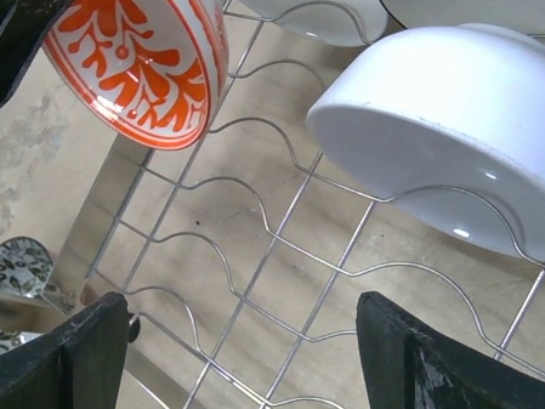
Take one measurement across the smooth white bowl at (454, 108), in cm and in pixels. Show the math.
Physical size ≈ 5.8 cm
Edge pixels: (447, 184), (508, 32)
Size in pixels = √((508 - 447)² + (184 - 32)²) = 164 px
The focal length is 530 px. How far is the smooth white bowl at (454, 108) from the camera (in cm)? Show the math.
Distance = focal length · physical size / size in pixels = 530 · 5.8 / 164 = 18.7 cm
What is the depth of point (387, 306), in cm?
12.8
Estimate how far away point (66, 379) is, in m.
0.098
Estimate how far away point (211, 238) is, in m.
0.366
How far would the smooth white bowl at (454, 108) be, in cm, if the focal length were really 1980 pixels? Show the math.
Distance = focal length · physical size / size in pixels = 1980 · 5.8 / 164 = 70.0 cm
